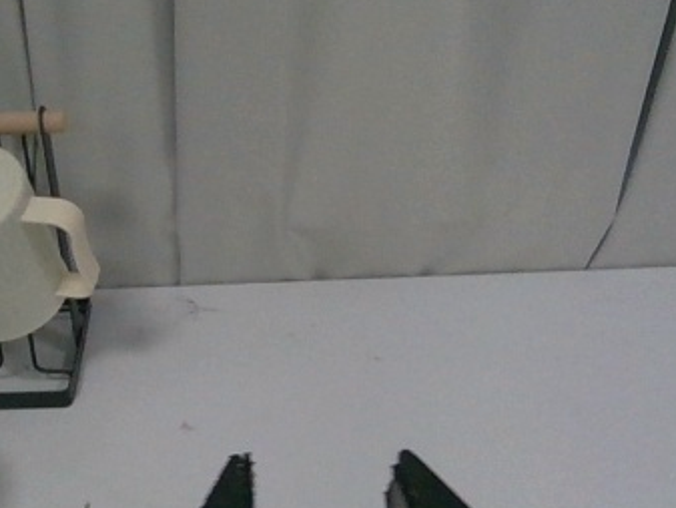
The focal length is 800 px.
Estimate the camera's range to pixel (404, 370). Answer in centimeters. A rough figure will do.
It's roughly 56 centimeters from the lens.
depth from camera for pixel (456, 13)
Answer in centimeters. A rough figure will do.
Approximately 54 centimeters.
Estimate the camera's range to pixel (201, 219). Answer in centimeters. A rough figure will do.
Roughly 59 centimeters from the viewpoint.
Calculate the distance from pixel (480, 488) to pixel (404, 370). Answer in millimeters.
Around 115 millimeters, point to point.
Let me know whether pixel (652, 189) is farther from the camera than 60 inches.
No
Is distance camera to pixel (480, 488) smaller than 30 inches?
Yes
